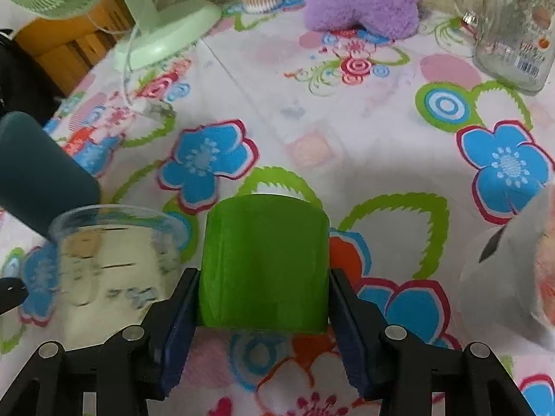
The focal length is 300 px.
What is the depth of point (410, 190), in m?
0.157
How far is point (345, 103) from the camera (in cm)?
20.5
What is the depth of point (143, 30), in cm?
33.1
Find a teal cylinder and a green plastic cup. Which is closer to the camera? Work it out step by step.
Teal cylinder: pixel (35, 176), depth ≈ 14.3 cm
Green plastic cup: pixel (264, 263), depth ≈ 9.6 cm
Compare the depths: 9.6 < 14.3
Closer to the camera: green plastic cup
